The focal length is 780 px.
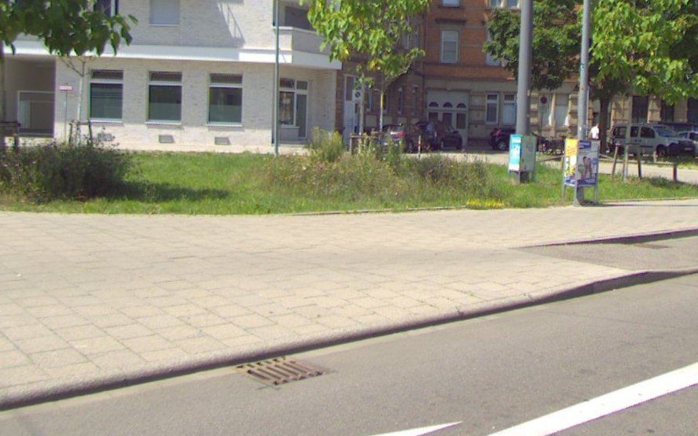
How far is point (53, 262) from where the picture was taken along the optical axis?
24.7 ft

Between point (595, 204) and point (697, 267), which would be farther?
point (595, 204)

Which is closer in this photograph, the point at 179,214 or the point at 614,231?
the point at 179,214

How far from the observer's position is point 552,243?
1058 cm

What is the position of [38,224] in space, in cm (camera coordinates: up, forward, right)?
(-7, 944, -371)

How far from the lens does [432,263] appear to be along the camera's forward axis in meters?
8.38

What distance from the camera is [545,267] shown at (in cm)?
853

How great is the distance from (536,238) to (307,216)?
324 centimetres

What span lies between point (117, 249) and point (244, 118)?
2852 centimetres

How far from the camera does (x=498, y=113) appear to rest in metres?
51.2

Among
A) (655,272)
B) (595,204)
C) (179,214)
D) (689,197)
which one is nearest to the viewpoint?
(655,272)

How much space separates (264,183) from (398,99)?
32633 mm

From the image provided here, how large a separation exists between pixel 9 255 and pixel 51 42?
612cm

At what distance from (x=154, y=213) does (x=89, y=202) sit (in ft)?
3.12

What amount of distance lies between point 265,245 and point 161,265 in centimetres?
164

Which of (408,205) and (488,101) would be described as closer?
(408,205)

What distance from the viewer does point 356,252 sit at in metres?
8.72

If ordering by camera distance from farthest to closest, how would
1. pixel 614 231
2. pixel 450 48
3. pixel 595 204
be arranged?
pixel 450 48, pixel 595 204, pixel 614 231

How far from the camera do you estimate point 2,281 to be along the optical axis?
6.67 m

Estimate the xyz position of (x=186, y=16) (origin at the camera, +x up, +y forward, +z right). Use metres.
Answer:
(8.85, 35.10, -7.41)

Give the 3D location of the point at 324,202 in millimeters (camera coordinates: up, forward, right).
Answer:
(252, 12727, -395)

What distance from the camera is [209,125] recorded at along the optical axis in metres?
36.2

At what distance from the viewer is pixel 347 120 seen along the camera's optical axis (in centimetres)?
4098
